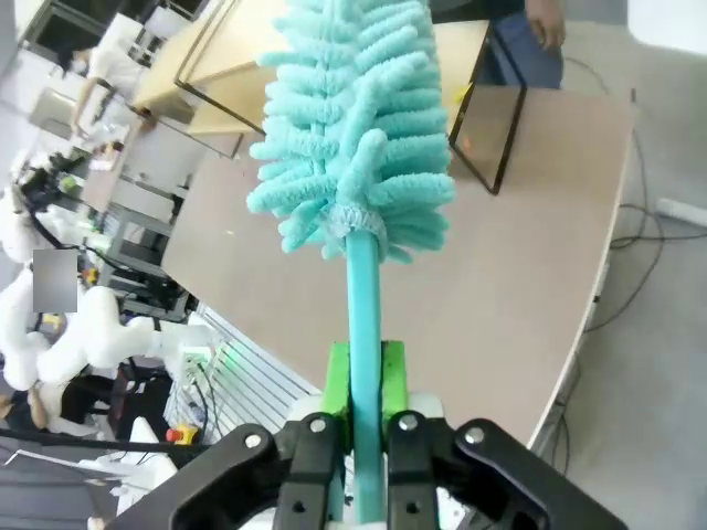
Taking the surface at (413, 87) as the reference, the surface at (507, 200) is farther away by 42 cm.
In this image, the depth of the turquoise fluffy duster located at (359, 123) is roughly 12 cm.
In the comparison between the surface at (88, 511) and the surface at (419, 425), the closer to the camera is the surface at (419, 425).
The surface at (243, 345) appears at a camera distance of 106 cm.
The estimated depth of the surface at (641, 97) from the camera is 113 cm.
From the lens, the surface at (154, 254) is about 274 cm away.
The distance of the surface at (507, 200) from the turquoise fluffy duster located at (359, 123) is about 49 cm.
